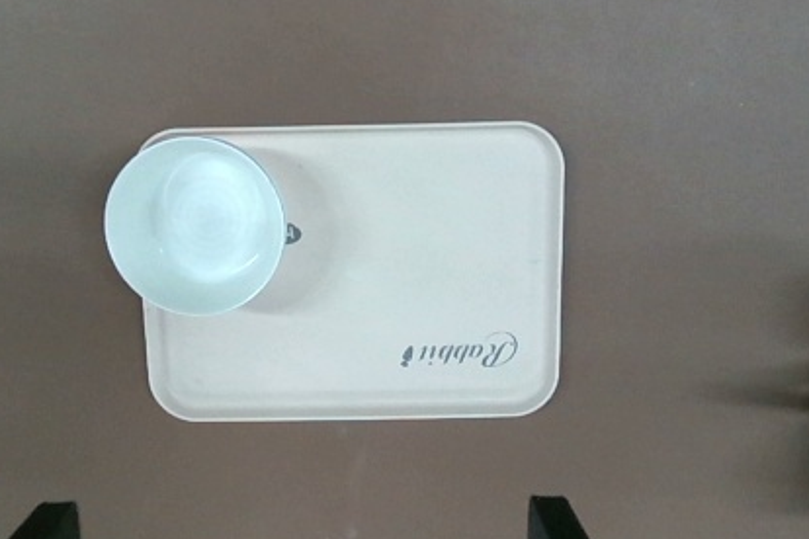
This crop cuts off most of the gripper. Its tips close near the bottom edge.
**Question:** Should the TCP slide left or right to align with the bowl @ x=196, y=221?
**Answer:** Left

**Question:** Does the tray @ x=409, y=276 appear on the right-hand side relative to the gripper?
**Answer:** Yes

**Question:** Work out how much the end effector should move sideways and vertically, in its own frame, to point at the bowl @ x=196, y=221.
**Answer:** Left by 4.1 in, then up by 1.3 in

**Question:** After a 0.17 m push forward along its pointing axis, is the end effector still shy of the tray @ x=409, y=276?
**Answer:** Yes

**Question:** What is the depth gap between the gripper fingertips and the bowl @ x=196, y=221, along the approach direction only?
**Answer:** Approx. 14.8 in

